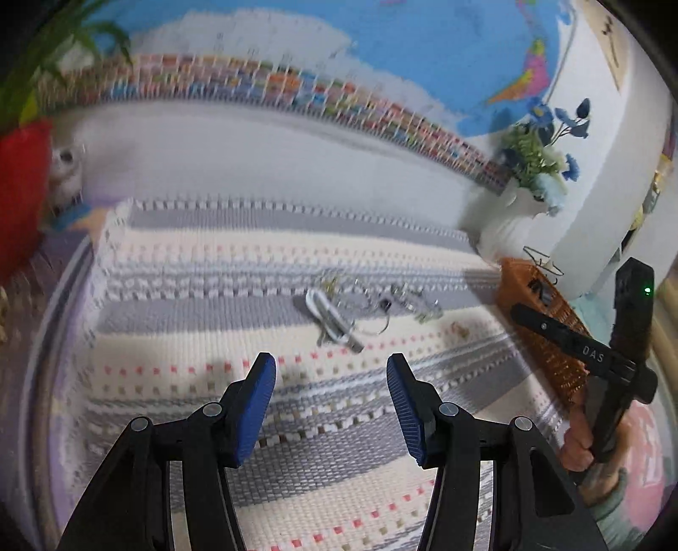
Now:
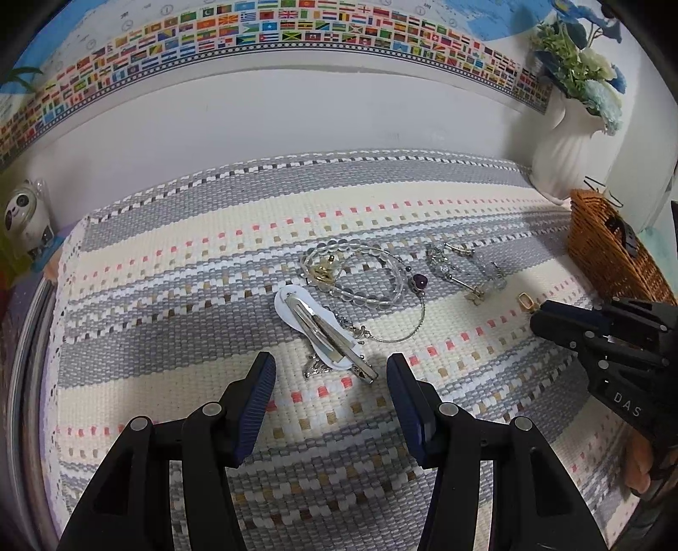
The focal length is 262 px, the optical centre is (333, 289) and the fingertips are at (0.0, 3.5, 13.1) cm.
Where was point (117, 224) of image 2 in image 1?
[163, 214]
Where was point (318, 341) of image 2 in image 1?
[329, 325]
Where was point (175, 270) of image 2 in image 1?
[222, 264]
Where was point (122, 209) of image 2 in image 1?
[167, 203]
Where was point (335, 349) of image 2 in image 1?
[339, 331]
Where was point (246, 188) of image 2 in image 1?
[274, 220]
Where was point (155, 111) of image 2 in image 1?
[214, 133]
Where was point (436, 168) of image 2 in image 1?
[404, 231]
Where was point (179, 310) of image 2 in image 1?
[227, 293]
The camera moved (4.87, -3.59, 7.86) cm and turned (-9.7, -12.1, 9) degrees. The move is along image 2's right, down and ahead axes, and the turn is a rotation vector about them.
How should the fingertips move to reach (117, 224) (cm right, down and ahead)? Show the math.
In image 1: (163, 214)
Lens distortion: too large to triangulate
Depth by eye: about 16.9 cm
Right of the camera: about -19.4 cm
Down from the camera: about -5.9 cm
From the fingertips = (right, down, depth) - fingertips = (-19.4, -5.9, 16.9) - (0.0, 3.5, 13.1) = (-19.4, -9.4, 3.8) cm
Would closing now pinch that exact spot? no
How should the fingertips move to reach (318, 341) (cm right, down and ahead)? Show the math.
In image 1: (329, 325)
Lens distortion: small
Corrected for the turn = (329, 325) rotated by (9.7, 12.1, -9) degrees = (387, 276)
Disparity in x = 387 - 318 = 69 px
Pixels from centre = 387 - 333 = 54 px
Depth = (focal length * move right - pixels from centre * move ahead) / disparity = (262 * 4.87 - 54 * 7.86) / 69 = (1275.94 - 424.44) / 69 = 851.5 / 69 = 12.3 cm
Right of the camera = (x - centre x) * depth / focal length = (318 - 333) * 12.3 / 262 = -0.7 cm
Down from the camera = (y - centre y) * depth / focal length = (341 - 289) * 12.3 / 262 = 2.4 cm
From the fingertips = (right, down, depth) - fingertips = (-0.7, 2.4, 12.3) - (0.0, 3.5, 13.1) = (-0.7, -1.1, -0.8) cm
Would closing now pinch that exact spot? maybe
